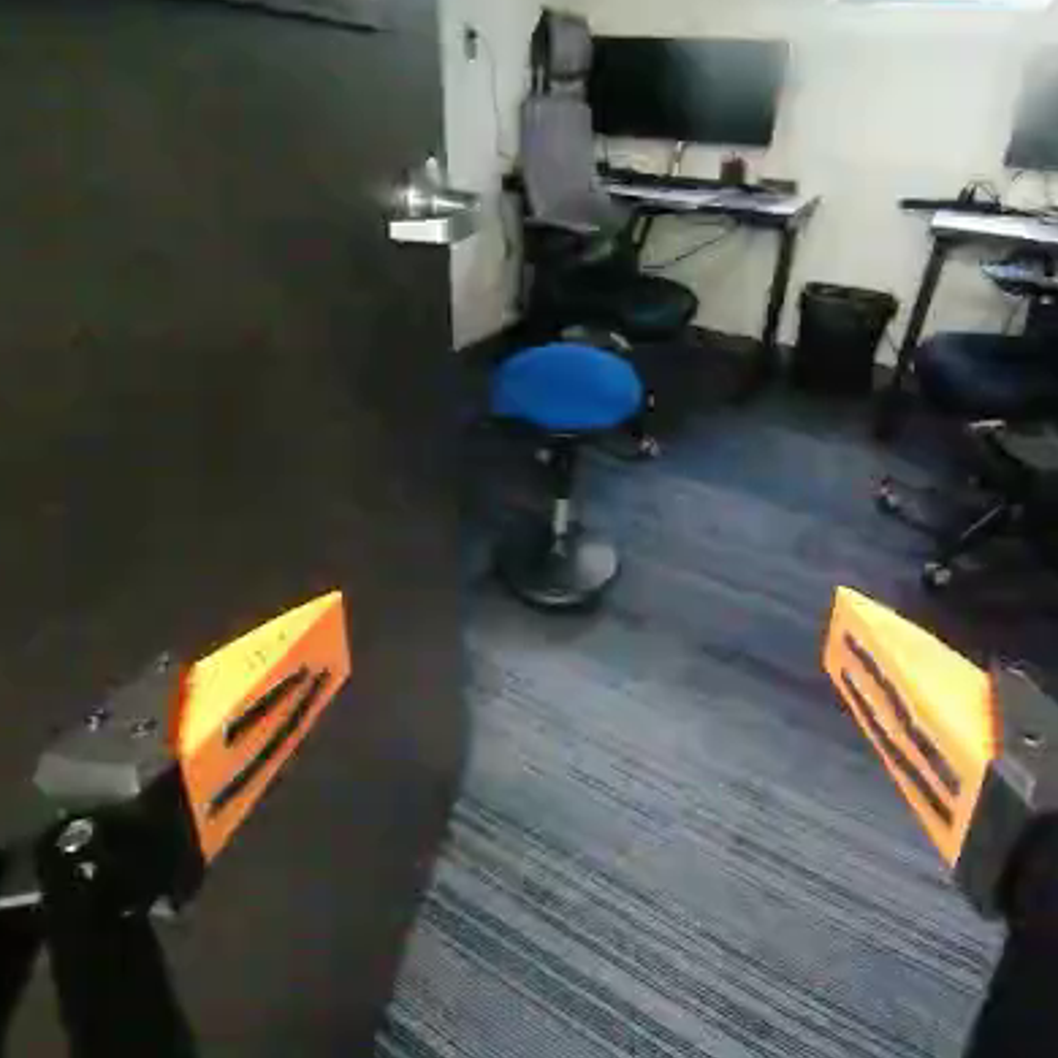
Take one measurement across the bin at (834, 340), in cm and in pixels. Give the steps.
Real size ≈ 30.9 cm
Edge pixels: (798, 335), (876, 346)
Size in the image = √((876 - 798)² + (346 - 335)²) = 79 px
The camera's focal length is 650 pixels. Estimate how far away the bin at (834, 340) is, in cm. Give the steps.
Distance from the camera = focal length × real size / size in the image = 650 × 30.9 / 79 = 254.2 cm
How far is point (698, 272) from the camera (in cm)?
305.7
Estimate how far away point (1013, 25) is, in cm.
217.0
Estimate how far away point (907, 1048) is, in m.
0.860
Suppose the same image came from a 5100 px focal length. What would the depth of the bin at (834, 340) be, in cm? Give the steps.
Distance from the camera = focal length × real size / size in the image = 5100 × 30.9 / 79 = 1994.8 cm
